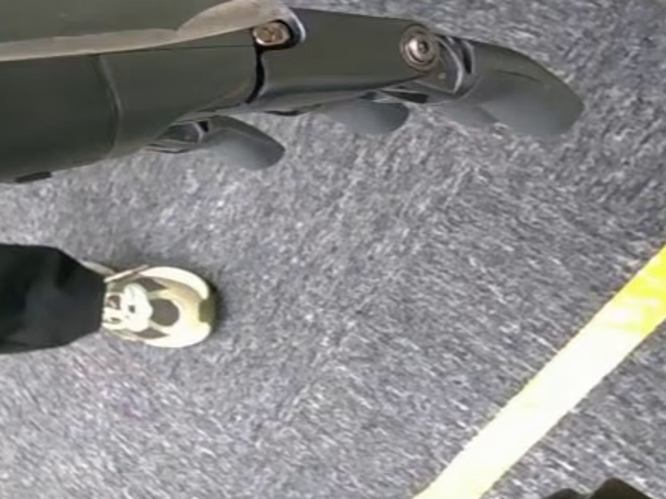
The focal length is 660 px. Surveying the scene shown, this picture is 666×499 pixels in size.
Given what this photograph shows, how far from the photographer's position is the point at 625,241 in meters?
0.325

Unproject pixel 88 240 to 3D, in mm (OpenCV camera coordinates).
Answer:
(-138, -5, 378)

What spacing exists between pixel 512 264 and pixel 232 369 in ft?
0.529

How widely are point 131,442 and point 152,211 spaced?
0.135 meters

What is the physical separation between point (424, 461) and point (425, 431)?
0.055 ft

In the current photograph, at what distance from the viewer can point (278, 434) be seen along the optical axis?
36.2 centimetres

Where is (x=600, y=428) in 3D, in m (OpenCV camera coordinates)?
(0.141, 0.094, 0.338)

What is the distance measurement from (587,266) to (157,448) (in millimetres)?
260

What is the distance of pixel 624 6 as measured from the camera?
30.5 centimetres

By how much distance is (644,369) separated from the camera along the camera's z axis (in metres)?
0.332

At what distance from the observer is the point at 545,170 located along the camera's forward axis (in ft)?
1.076

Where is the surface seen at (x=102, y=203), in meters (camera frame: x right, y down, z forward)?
(-0.130, -0.026, 0.377)

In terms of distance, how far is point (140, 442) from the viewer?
1.256ft

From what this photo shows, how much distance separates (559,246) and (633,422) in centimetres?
10.0

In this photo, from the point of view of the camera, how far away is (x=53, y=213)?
38.9 cm

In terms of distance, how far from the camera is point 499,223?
0.337 meters

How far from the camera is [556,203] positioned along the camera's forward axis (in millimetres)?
330
